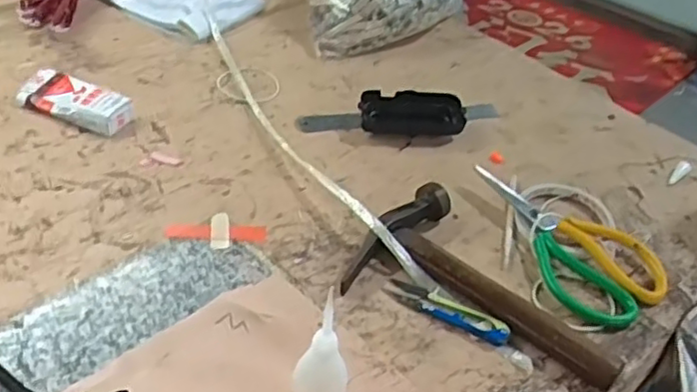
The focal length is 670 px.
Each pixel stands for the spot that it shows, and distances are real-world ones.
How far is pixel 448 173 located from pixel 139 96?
335 mm

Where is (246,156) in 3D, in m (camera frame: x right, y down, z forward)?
(-0.101, -0.039, 0.658)

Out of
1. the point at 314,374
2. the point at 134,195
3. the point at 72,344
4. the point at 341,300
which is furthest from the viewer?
the point at 134,195

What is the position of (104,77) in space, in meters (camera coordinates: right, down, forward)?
(-0.266, -0.129, 0.728)

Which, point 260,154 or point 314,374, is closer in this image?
point 314,374

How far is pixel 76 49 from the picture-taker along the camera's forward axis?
76.3 centimetres

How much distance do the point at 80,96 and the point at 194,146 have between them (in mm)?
125

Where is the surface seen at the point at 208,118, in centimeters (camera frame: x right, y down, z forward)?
(-14.6, -8.1, 69.8)

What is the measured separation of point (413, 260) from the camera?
0.551 metres

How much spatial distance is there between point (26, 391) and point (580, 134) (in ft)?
1.881

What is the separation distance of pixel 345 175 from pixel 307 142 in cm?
6.0

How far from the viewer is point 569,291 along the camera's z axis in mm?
559

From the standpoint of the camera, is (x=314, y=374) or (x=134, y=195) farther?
(x=134, y=195)

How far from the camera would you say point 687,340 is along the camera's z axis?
0.548 m

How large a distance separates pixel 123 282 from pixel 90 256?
0.060m

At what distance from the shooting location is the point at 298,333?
1.537ft

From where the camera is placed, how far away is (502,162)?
2.203ft

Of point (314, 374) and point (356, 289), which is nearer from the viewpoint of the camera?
point (314, 374)

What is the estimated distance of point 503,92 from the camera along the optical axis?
760mm

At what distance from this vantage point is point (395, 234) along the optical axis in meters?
0.565

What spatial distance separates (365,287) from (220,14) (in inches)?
17.30

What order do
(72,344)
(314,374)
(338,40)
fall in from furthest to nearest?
(338,40) > (72,344) > (314,374)

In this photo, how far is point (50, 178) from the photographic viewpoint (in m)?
0.604
